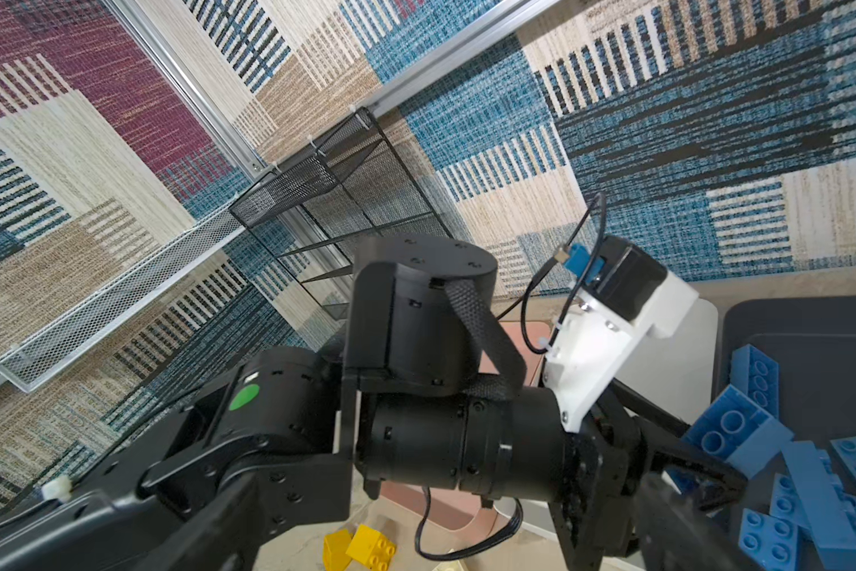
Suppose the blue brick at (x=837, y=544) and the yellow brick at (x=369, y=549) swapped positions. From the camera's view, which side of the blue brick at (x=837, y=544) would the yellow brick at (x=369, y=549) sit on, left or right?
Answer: right
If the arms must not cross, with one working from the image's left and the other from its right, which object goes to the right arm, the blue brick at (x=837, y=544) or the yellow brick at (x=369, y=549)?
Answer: the blue brick
